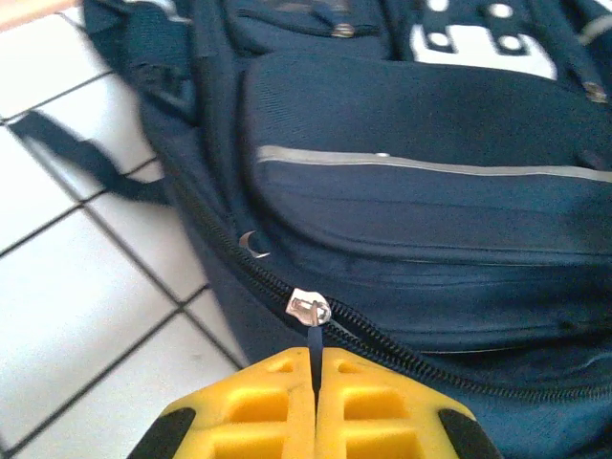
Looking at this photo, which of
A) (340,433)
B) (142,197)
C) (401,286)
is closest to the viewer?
(340,433)

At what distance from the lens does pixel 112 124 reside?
28.0 centimetres

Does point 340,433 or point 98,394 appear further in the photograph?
point 98,394

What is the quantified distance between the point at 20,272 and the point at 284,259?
0.531ft

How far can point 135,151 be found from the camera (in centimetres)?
26.9

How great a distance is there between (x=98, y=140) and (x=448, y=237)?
9.69 inches

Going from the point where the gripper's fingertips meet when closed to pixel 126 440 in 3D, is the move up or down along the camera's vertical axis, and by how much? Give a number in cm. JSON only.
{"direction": "down", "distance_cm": 6.6}

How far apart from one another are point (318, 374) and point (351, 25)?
0.903 ft

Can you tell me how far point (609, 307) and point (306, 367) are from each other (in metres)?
0.17

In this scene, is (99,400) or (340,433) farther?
(99,400)

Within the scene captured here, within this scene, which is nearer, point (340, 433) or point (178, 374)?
point (340, 433)

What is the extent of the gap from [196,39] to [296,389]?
0.818 feet

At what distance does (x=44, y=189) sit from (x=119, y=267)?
0.266 feet

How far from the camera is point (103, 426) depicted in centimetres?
18.2

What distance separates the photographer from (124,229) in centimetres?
23.7

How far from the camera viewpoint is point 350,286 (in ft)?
0.55

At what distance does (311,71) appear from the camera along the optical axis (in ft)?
0.77

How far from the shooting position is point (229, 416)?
0.07m

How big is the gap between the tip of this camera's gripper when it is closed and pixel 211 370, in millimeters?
123

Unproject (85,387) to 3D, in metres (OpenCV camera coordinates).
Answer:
(-0.111, 0.079, 0.189)

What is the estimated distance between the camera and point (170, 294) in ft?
0.72

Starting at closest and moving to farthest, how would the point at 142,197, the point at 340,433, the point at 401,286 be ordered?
the point at 340,433
the point at 401,286
the point at 142,197

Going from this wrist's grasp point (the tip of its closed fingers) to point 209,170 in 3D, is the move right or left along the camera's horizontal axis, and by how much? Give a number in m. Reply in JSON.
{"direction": "left", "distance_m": 0.052}

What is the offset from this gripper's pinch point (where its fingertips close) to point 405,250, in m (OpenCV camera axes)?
(0.045, -0.026, 0.079)

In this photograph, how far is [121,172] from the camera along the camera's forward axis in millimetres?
259

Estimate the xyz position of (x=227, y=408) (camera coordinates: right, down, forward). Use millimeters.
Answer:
(-14, 32, 67)

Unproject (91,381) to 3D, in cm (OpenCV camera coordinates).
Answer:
(-10.9, 7.6, 19.2)
